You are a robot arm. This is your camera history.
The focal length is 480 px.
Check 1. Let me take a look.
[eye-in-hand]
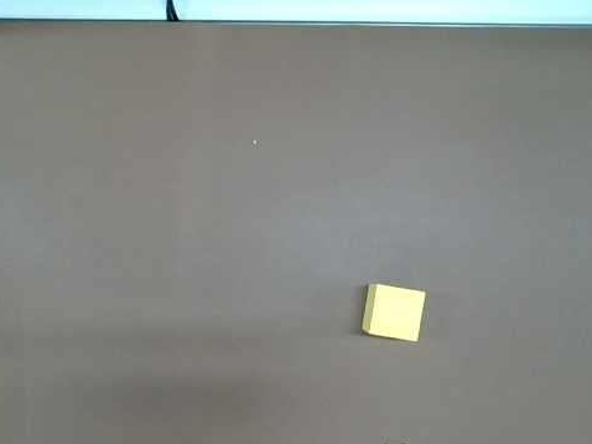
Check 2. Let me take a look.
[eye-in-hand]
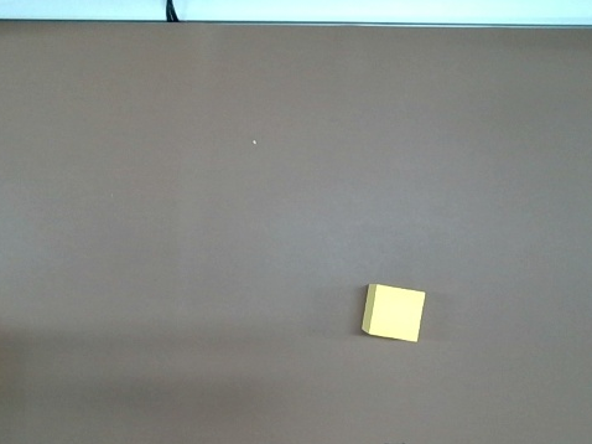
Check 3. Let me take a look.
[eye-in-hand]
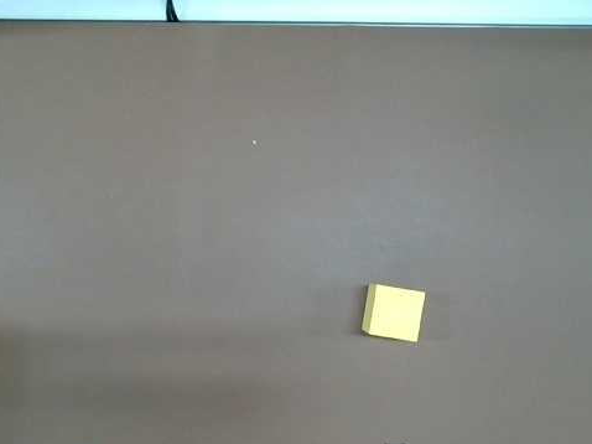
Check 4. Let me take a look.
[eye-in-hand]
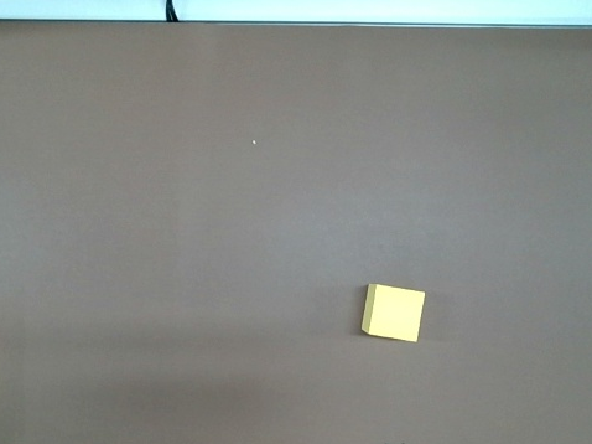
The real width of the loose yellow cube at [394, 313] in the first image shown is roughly 7 centimeters.
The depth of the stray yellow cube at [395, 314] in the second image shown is 59 centimeters.
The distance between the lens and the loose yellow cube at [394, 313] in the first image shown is 59 centimeters.
